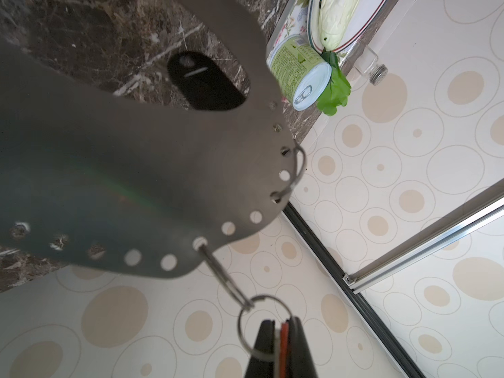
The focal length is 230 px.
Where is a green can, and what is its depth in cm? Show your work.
Pixel: (300, 70)
Edge pixels: (275, 48), (319, 94)
Apparent size = sqrt((319 - 275)^2 + (94 - 48)^2) = 64 px
True size: about 9.2 cm
Depth = focal length * true size / apparent size = 230 * 9.2 / 64 = 33.1 cm
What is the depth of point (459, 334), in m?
0.601
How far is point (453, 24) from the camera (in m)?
0.445
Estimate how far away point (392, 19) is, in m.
0.492
